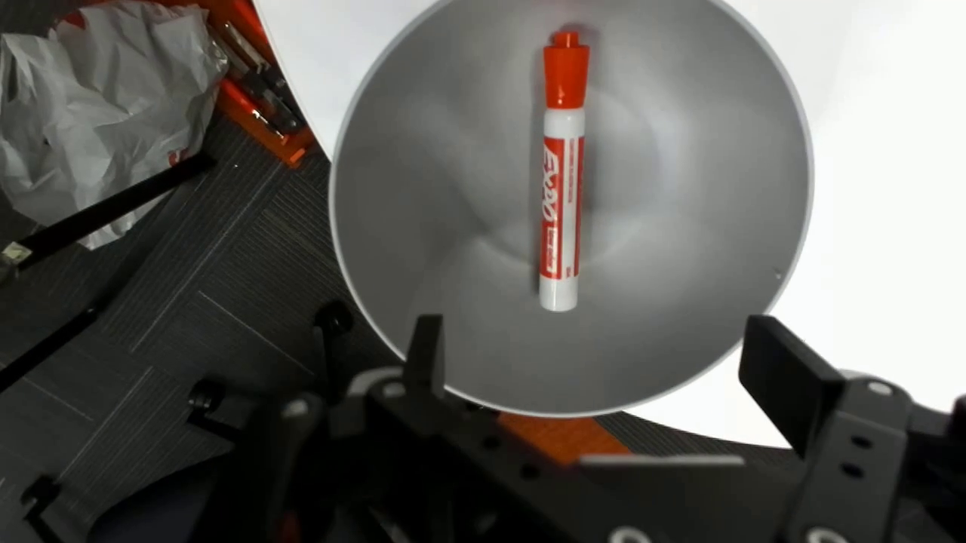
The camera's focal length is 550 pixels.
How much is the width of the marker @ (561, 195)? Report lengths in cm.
1.6 cm
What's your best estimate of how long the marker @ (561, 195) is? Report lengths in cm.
11.9 cm
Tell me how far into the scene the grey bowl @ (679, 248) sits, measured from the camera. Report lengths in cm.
24.9 cm
